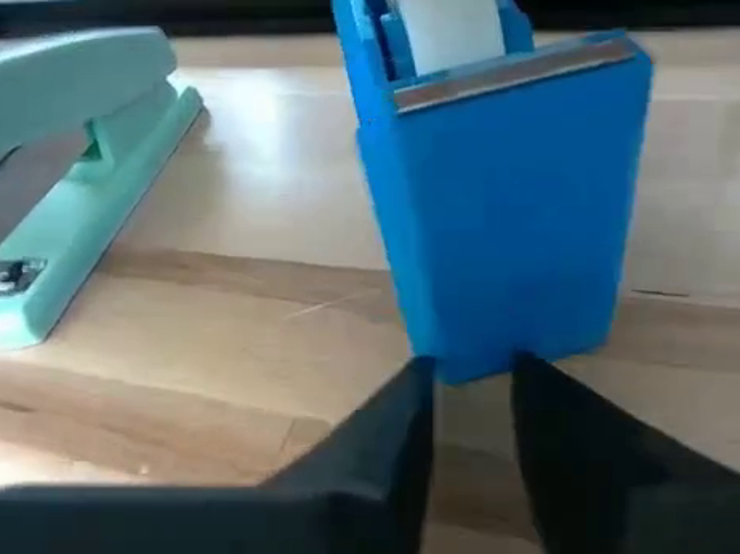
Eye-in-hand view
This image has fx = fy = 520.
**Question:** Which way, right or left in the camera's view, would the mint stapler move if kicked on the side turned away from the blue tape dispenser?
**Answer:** right

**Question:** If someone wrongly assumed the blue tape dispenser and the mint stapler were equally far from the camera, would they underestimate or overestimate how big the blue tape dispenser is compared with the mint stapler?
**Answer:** overestimate

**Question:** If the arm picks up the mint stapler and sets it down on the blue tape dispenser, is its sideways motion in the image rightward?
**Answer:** yes

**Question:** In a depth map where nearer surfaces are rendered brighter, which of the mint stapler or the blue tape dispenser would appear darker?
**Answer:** the mint stapler

